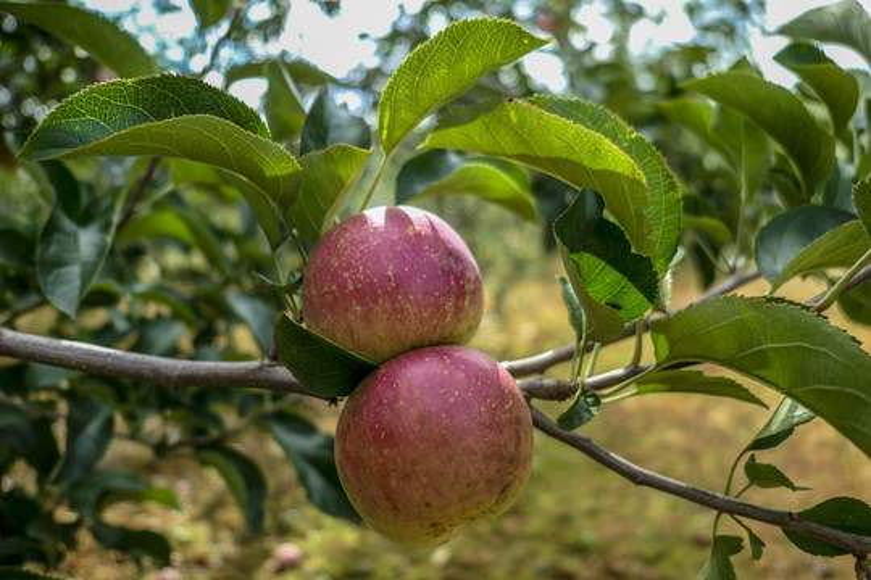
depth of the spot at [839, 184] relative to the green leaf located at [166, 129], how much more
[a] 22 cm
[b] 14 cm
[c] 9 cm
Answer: b
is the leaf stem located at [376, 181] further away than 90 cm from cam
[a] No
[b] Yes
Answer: a
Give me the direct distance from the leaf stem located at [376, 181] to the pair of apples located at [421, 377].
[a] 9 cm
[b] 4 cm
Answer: a
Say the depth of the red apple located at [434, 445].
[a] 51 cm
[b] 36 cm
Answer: b
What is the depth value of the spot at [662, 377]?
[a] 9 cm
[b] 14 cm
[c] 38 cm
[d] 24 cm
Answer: c
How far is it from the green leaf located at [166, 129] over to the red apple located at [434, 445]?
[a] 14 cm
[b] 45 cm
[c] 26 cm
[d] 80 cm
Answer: a
